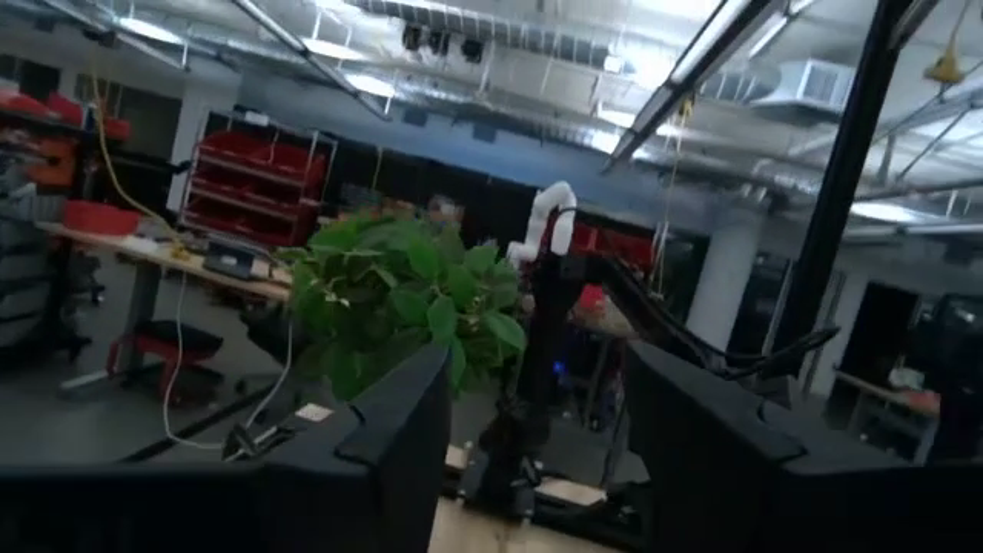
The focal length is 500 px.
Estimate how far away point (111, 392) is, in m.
2.60
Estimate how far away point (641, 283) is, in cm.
68.9
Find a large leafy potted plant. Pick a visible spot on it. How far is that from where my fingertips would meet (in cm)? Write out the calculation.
Where the fingertips would meet: pixel (541, 368), depth ≈ 11.0 cm
Large leafy potted plant: pixel (398, 300), depth ≈ 38.1 cm
Forward = object depth - fingertip depth = 38.1 - 11.0 = 27.1 cm
Right of the fingertips ≈ -8.4 cm
Down from the fingertips ≈ -0.5 cm
Straight-line distance = √(forward² + right² + down²) = √(27.1² + (-8.4)² + (-0.5)²) = 28.4 cm
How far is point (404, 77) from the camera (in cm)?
480.4
